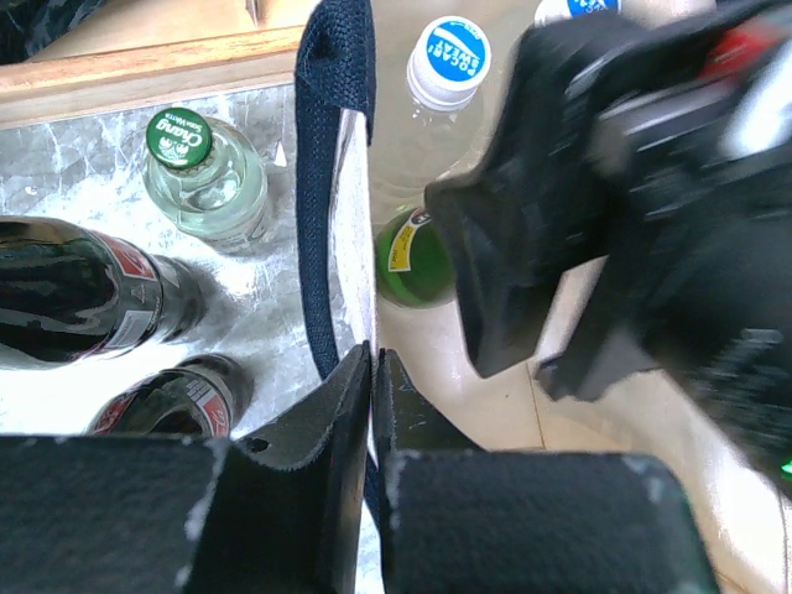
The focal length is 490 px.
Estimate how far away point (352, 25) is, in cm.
12.7
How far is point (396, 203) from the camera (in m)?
0.30
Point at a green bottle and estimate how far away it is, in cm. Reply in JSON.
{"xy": [413, 265], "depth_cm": 27.3}
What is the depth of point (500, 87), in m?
0.24
